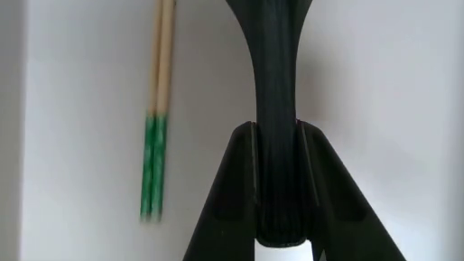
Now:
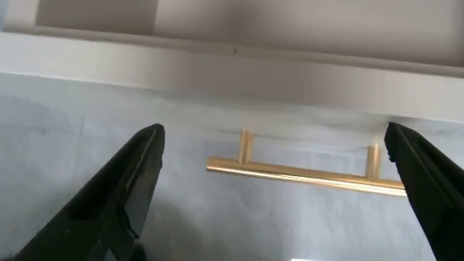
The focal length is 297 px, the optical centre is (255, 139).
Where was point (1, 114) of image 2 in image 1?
out of view
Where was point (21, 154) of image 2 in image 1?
out of view
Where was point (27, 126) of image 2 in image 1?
out of view
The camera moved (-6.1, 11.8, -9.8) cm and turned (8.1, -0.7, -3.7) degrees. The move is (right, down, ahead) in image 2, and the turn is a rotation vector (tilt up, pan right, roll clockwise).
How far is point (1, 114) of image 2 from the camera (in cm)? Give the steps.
Same point in image 1: out of view, so can't triangulate
Depth by eye ~ 78.1 cm
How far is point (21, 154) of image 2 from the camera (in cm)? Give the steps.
Same point in image 1: out of view, so can't triangulate
Depth by eye ~ 76.5 cm
